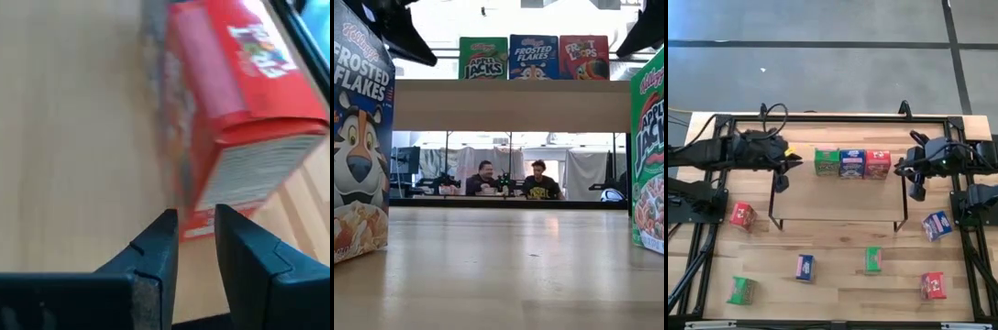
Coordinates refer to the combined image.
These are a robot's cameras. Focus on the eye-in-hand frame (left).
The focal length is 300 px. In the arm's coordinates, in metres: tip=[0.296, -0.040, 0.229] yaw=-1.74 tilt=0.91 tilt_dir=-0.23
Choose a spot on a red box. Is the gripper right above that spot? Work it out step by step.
Red box: pixel (238, 109)
Spot straight below the gripper: (162, 300)
Gap right in the picture ≈ 0.009 m
Gap up in the picture ≈ 0.024 m
Picture right, in the arm's axes = (cos(yaw), sin(yaw)) = (cos(-1.74), sin(-1.74)) = (-0.168, -0.986)
Picture up, in the arm's axes = (-sin(yaw), cos(yaw)) = (0.986, -0.168)
Move = gap right × picture right + gap up × picture up = 0.009 × (-0.168, -0.986) + 0.024 × (0.986, -0.168) = (0.022, -0.013) m
Target = tip + move = (0.296, -0.040) + (0.022, -0.013) = (0.318, -0.053) m
Length of the move = √(0.022² + (-0.013)²) = 0.026 m
Lined up (within 0.02 m)? 0.026 ≥ 0.02, so no
